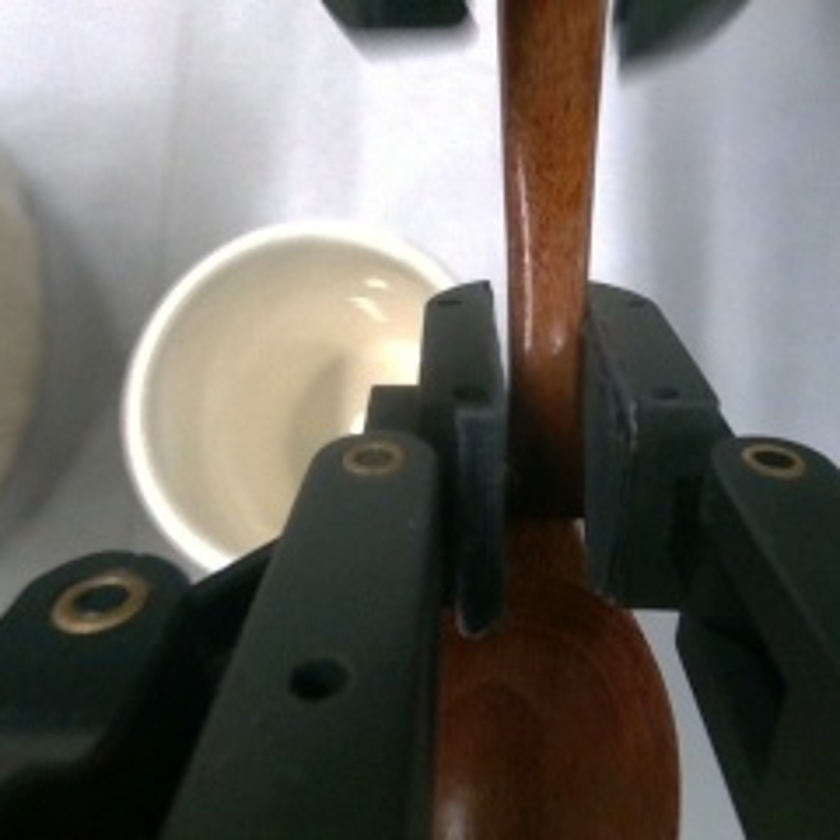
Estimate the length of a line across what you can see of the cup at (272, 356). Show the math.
Actual size ~ 6.0 cm
Edges: (145, 501), (384, 231)
Size in pixels = sqrt((384 - 145)**2 + (501 - 231)**2) = 361 px
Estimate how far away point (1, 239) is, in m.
0.175
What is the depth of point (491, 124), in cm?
20.4
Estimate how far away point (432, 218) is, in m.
0.201
